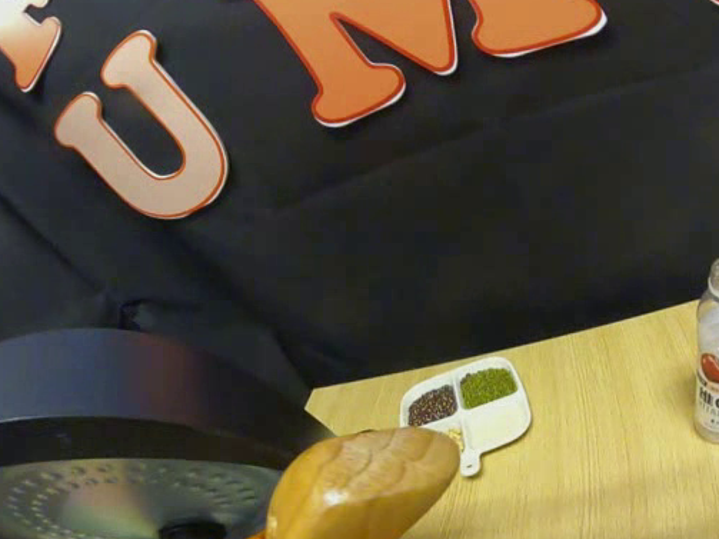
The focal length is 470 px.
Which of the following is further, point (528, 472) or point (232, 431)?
point (528, 472)

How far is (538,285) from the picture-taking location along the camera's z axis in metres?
0.640

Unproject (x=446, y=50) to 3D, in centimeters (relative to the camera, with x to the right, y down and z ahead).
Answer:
(10.8, -29.0, 47.6)

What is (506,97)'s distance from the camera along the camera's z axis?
49.6cm

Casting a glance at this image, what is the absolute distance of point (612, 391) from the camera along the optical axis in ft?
1.542

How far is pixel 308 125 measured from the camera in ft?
1.940

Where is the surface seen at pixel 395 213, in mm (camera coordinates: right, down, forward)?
(51, -89, 644)

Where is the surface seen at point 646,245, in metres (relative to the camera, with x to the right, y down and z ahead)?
(0.397, -0.050, 0.546)

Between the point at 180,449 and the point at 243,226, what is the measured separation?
2.169ft

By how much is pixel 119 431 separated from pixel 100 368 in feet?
0.076

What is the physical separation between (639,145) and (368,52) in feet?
1.155

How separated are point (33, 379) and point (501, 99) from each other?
0.546 meters

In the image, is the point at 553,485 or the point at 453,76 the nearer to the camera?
the point at 553,485

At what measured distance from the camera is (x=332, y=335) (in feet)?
2.775

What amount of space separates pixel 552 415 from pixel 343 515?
0.493 meters

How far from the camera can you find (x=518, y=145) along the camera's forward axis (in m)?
0.529

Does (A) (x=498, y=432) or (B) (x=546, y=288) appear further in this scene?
(B) (x=546, y=288)

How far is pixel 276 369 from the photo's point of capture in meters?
1.071

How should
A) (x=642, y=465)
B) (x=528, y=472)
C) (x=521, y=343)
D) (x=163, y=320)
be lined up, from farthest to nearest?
1. (x=163, y=320)
2. (x=521, y=343)
3. (x=528, y=472)
4. (x=642, y=465)

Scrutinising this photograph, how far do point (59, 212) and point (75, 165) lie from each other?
15.7 centimetres

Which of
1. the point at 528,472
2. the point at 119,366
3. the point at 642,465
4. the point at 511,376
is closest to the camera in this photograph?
the point at 119,366

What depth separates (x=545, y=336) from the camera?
689mm

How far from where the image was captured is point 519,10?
1.386 feet
